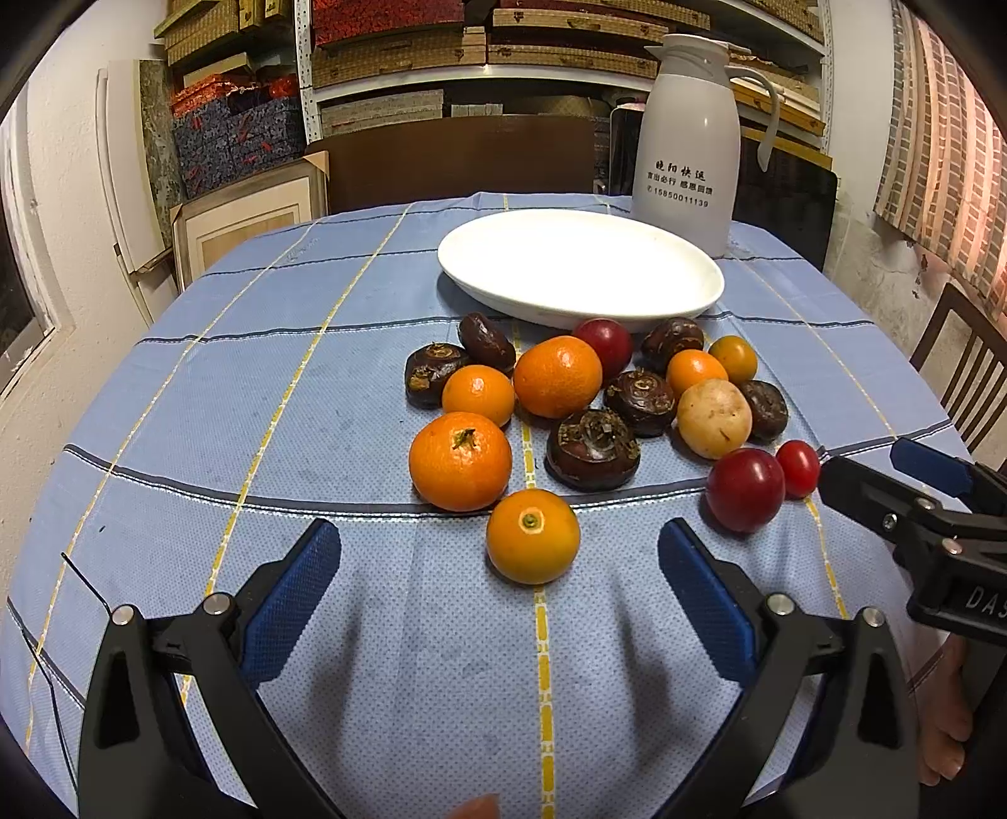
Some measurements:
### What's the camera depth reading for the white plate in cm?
34.7

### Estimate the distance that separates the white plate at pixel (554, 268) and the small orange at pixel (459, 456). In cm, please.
25.7

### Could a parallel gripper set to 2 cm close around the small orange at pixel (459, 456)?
no

